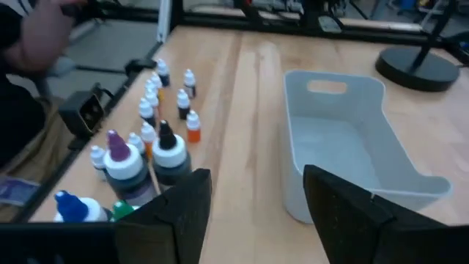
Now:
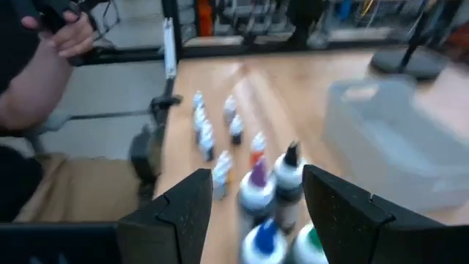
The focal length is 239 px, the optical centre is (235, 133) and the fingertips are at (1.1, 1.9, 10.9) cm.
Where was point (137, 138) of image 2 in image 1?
[77, 93]
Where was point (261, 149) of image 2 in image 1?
[197, 128]
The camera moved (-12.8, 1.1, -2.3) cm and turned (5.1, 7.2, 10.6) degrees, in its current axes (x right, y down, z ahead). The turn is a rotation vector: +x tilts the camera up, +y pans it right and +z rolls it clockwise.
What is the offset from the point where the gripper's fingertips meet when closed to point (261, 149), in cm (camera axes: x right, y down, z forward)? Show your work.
Match in image 1: (197, 128)
Lens distortion: small
With the camera's turn undone = (197, 128) rotated by (-5.1, -7.2, -10.6) degrees = (167, 160)
Disparity in x = 167 - 261 = -94 px
Pixels from centre = 167 - 235 = -68 px
Depth = (focal length * move right - pixels from centre * move ahead) / disparity = (239 * (-12.8) - (-68) * (-2.3)) / (-94) = (-3059.2 - 156.4) / (-94) = -3215.6 / (-94) = 34.2 cm
Right of the camera = (x - centre x) * depth / focal length = (261 - 235) * 34.2 / 239 = 3.7 cm
Down from the camera = (y - centre y) * depth / focal length = (149 - 133) * 34.2 / 239 = 2.3 cm
Offset = (right, down, depth) - fingertips = (3.7, 2.3, 34.2) - (1.1, 1.9, 10.9) = (2.6, 0.4, 23.3) cm
Is that point where the fingertips would close? no
